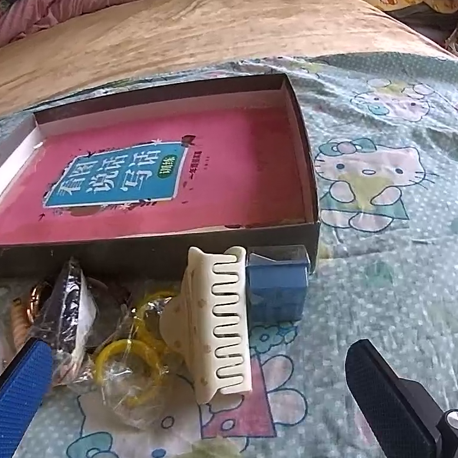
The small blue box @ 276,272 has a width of one inch.
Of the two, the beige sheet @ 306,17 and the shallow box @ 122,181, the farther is the beige sheet.
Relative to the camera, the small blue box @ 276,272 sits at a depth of seven inches.
